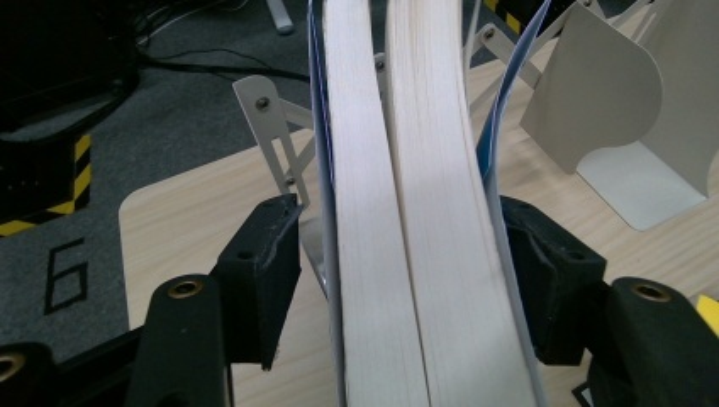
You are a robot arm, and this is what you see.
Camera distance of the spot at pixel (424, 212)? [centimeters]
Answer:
7.8 centimeters
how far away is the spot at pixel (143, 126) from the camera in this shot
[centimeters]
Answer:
131.3 centimeters
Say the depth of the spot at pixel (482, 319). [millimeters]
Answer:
69 millimeters
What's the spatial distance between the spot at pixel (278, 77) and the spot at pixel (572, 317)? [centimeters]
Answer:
147.1 centimeters
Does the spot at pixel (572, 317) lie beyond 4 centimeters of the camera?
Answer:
yes
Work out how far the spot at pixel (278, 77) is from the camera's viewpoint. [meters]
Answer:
1.409 meters
